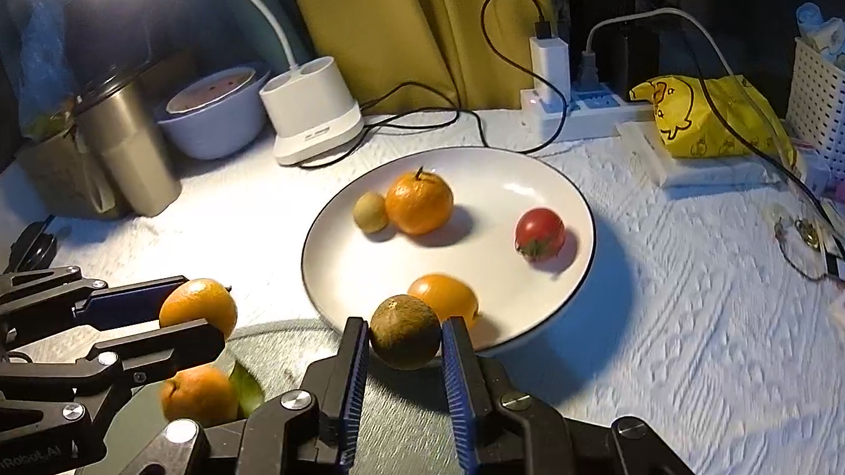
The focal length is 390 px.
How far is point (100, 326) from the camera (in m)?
0.13
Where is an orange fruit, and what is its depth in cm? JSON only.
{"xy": [444, 295], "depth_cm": 18.3}
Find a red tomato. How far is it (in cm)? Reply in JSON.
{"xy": [540, 232], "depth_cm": 20.8}
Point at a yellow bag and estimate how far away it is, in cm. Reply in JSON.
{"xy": [697, 128], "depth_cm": 21.5}
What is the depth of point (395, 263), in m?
0.25
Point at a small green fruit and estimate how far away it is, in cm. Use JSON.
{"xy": [370, 212], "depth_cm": 26.0}
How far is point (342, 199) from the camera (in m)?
0.28
